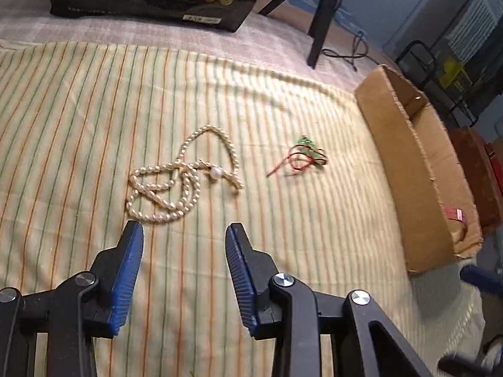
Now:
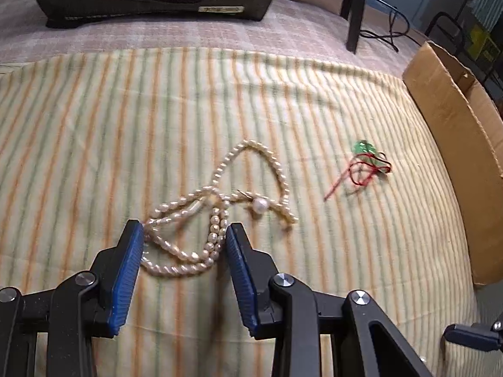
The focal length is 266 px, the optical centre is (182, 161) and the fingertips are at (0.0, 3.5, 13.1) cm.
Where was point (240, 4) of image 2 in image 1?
[218, 16]
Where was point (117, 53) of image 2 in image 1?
[114, 46]
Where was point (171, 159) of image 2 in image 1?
[151, 132]
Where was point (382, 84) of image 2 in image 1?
[332, 96]
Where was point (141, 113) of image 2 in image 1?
[130, 95]
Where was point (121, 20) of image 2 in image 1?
[117, 17]
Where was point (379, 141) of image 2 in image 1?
[320, 140]
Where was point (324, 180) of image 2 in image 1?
[268, 162]
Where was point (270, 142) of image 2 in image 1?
[227, 129]
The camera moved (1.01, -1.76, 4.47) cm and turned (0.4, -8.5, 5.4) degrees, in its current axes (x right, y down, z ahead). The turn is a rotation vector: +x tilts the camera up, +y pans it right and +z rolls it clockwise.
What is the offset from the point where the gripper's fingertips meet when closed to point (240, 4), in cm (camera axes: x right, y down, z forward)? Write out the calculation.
In image 1: (218, 16)
Lens distortion: too large to triangulate
Depth by eye ≈ 22.5 cm
Right of the camera ≈ 5.8 cm
Down from the camera ≈ -15.6 cm
Offset = (right, down, depth) − fingertips = (5.8, -15.6, 22.5) − (0.0, 3.5, 13.1) = (5.8, -19.1, 9.4) cm
Between the fingers? no
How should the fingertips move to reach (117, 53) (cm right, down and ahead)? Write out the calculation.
In image 1: (114, 46)
Lens distortion: too large to triangulate
Depth by eye ≈ 18.3 cm
Right of the camera ≈ -4.8 cm
Down from the camera ≈ -8.1 cm
Offset = (right, down, depth) − fingertips = (-4.8, -8.1, 18.3) − (0.0, 3.5, 13.1) = (-4.8, -11.6, 5.2) cm
Between the fingers? no
